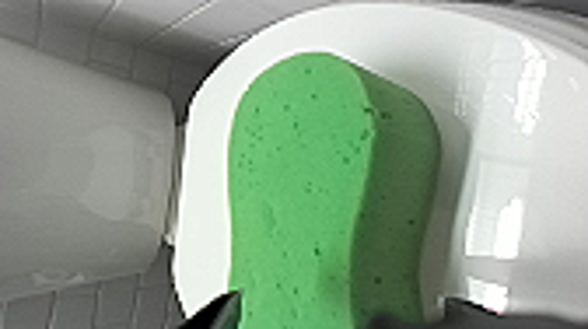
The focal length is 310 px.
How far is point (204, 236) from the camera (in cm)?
35.2
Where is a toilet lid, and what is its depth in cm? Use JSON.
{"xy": [498, 75], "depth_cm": 14.7}
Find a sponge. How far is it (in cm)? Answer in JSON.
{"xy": [334, 145], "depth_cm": 14.0}
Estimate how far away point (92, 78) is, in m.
0.484
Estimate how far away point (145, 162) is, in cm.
49.8
